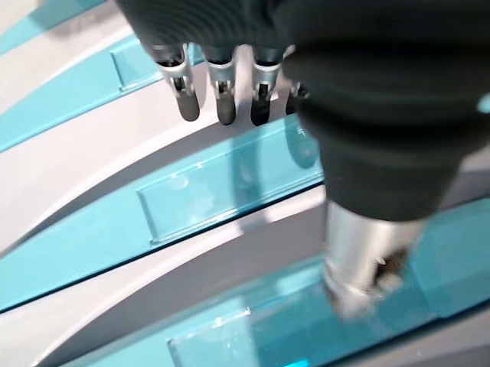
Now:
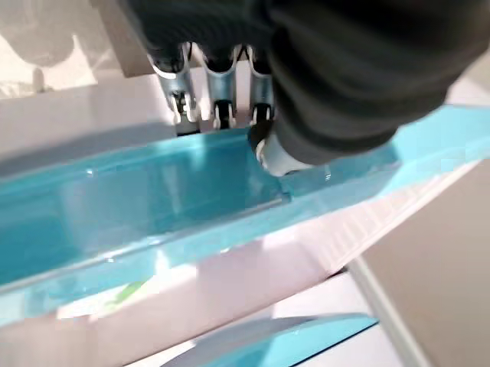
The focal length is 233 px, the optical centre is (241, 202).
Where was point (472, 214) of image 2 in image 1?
out of view
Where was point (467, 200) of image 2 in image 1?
out of view
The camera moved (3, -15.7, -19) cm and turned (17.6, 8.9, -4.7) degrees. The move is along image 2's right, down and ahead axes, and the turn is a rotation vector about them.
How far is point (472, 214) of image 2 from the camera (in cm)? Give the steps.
In image 1: out of view, so can't triangulate
Depth ≈ 44.4 cm
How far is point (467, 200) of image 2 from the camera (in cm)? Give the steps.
In image 1: out of view, so can't triangulate
Depth ≈ 44.6 cm
